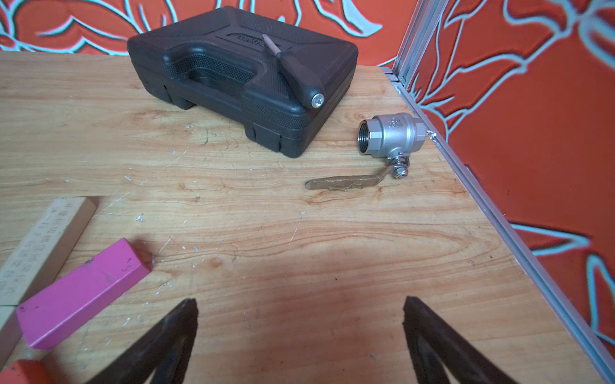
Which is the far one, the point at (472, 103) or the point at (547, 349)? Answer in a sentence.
Looking at the point at (472, 103) and the point at (547, 349), the one further back is the point at (472, 103).
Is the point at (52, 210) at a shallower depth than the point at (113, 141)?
Yes.
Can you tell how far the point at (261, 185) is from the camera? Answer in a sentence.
Measured from the camera, the point at (261, 185) is 0.221 meters away.
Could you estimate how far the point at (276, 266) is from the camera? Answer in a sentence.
Looking through the camera, the point at (276, 266) is about 0.173 meters away.
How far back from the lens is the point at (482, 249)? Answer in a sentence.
The point at (482, 249) lies at roughly 0.200 meters from the camera.
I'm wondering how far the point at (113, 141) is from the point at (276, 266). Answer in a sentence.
The real-world distance between the point at (276, 266) and the point at (113, 141) is approximately 0.226 meters.
